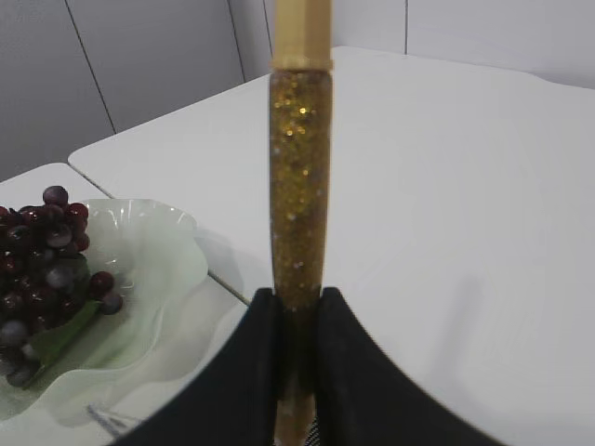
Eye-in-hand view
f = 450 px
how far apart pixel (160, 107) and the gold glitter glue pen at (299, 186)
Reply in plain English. My estimate is 1.076 m.
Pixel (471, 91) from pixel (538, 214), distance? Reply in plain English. That's roughly 0.308 m.
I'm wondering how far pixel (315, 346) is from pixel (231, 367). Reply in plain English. Around 0.033 m.
